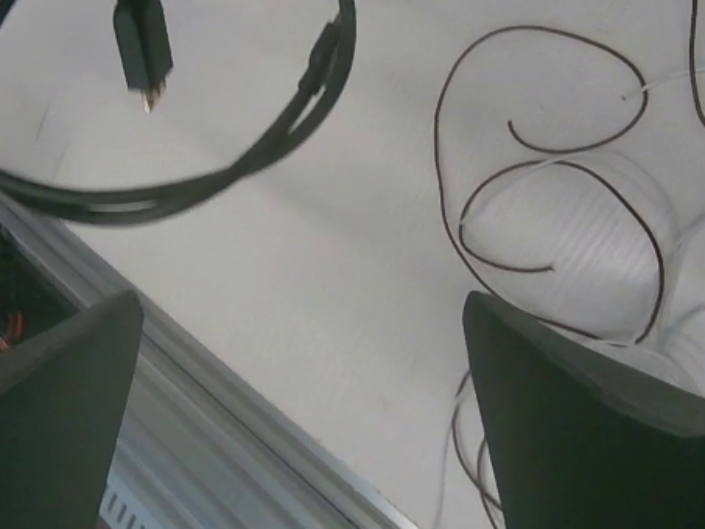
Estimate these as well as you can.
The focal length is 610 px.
The camera sees the spot at pixel x=81, y=333 at a depth of 10.9 centimetres.
The camera sees the spot at pixel x=470, y=257 at a depth of 32.4 centimetres.
The camera sees the spot at pixel x=411, y=42 at a depth of 33.9 centimetres.
The camera sees the spot at pixel x=94, y=329 at a depth of 11.4 centimetres.
The camera sees the spot at pixel x=601, y=274 at a depth of 29.4 centimetres.
The camera sees the spot at pixel x=635, y=433 at a depth of 7.5 centimetres.
Along the camera's viewing axis, the spot at pixel x=543, y=226 is 30.6 centimetres out.
